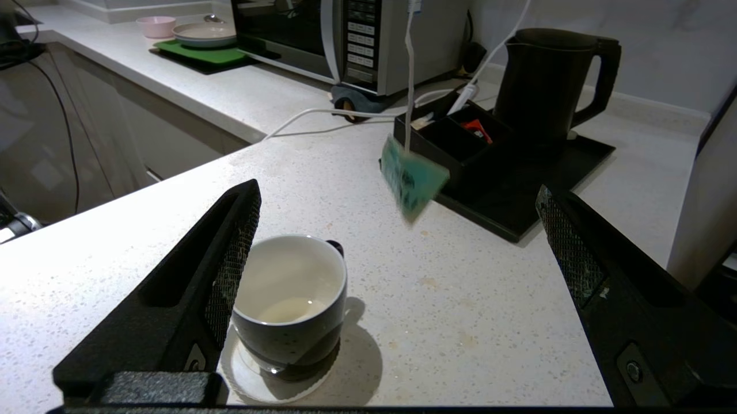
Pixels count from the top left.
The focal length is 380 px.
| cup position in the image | (291, 305) |
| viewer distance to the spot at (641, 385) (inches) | 3.2 |
